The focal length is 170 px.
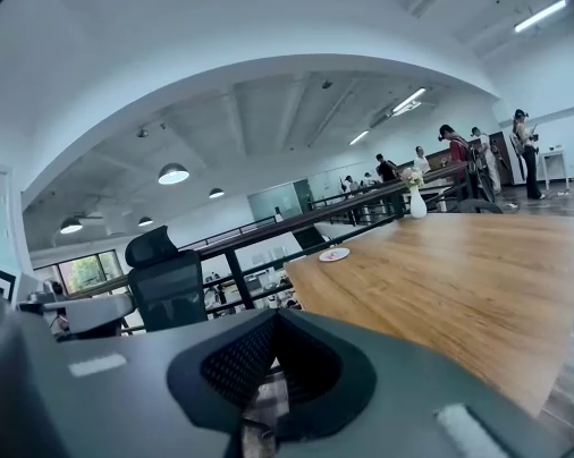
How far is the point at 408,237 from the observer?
29.19 inches

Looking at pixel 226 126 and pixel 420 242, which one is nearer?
pixel 420 242

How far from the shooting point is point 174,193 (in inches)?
211.13

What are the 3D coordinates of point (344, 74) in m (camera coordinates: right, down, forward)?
(1.266, -3.284, 2.795)

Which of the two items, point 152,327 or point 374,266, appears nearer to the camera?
point 374,266

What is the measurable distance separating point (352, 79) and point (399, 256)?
14.260ft

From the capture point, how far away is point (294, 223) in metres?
1.062

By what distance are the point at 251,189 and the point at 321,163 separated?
2776 mm

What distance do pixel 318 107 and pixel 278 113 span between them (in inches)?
44.02

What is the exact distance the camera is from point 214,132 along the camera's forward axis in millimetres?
3947

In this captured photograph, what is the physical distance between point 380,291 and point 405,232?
1.726 feet

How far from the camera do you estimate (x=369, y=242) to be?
2.901ft

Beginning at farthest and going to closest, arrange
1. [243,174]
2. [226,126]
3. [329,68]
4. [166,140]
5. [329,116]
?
[243,174], [329,116], [226,126], [166,140], [329,68]

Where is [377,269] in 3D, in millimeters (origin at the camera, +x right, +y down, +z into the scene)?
(329, 147, 580)

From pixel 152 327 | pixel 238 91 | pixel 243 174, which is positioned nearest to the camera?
pixel 152 327

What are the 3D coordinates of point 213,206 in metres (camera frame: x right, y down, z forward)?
(-2.617, -0.790, 5.769)

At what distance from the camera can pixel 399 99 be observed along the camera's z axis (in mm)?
3804

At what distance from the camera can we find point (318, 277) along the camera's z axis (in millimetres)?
684

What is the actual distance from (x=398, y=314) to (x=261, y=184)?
6.001 m

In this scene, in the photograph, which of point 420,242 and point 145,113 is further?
point 145,113

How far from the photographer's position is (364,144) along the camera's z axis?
5.827 meters

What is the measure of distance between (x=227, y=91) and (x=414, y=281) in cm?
394.0

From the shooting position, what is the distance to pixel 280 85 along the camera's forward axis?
2957 mm
